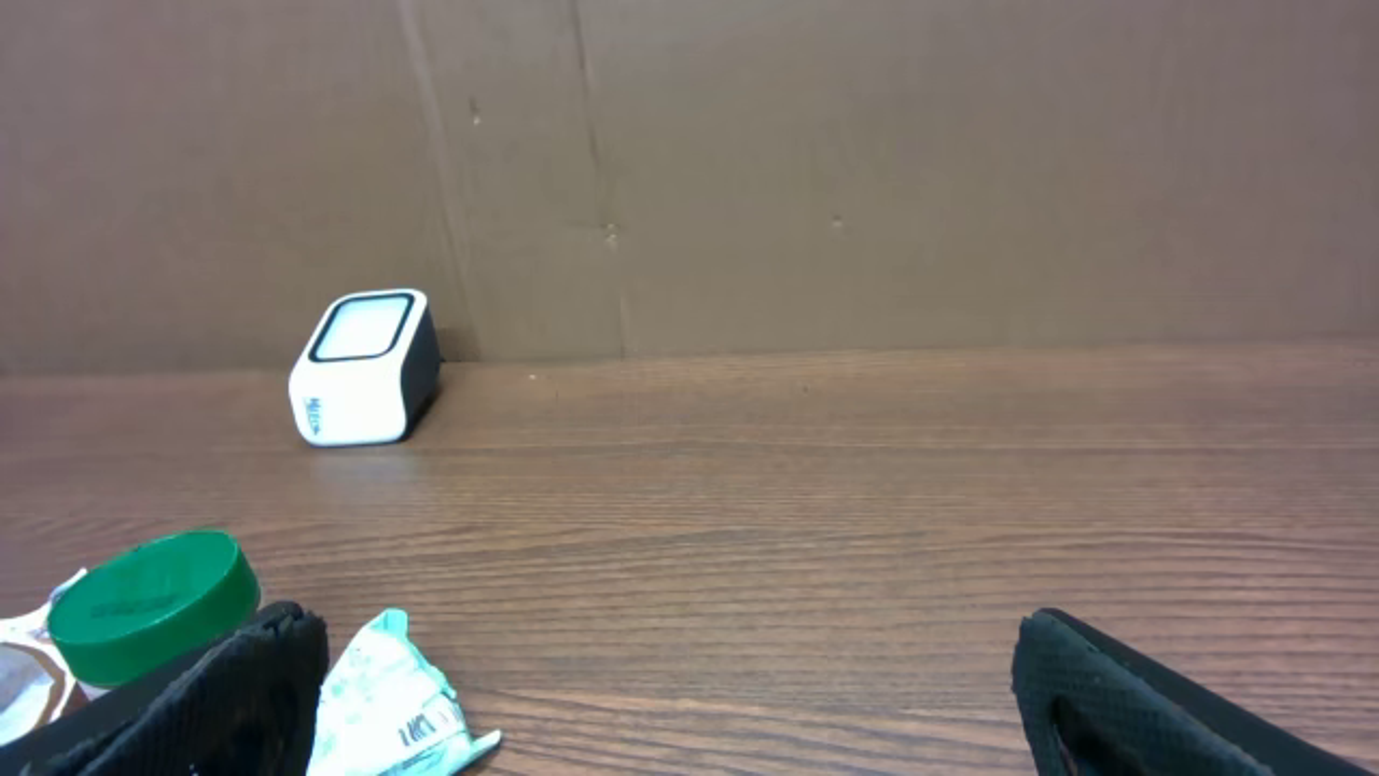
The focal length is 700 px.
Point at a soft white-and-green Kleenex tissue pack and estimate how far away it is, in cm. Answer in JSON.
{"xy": [391, 718], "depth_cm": 27.6}
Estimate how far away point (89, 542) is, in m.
0.47
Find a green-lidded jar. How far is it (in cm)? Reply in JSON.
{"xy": [169, 593], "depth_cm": 27.4}
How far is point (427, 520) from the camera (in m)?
0.45
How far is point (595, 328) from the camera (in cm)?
65.6
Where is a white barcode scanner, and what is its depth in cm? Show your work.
Pixel: (360, 384)
Edges: (292, 372), (438, 363)
Size in the image = √((438 - 292)² + (372 - 363)²) = 146 px
Physical size ≈ 11.2 cm
Depth = focal length · physical size / size in the image = 700 · 11.2 / 146 = 53.7 cm
